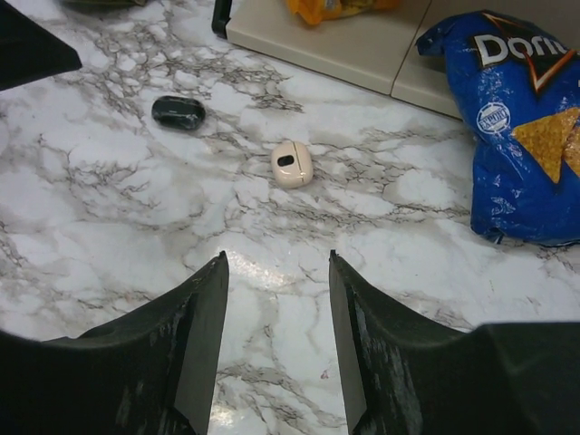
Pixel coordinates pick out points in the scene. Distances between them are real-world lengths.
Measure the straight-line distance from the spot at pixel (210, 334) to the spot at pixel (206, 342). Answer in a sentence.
That's roughly 6 mm.
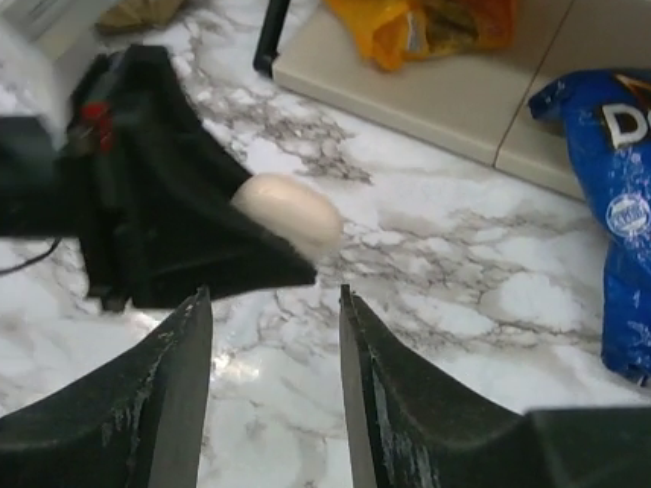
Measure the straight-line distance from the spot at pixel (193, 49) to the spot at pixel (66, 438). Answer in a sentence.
That's roughly 626 mm.
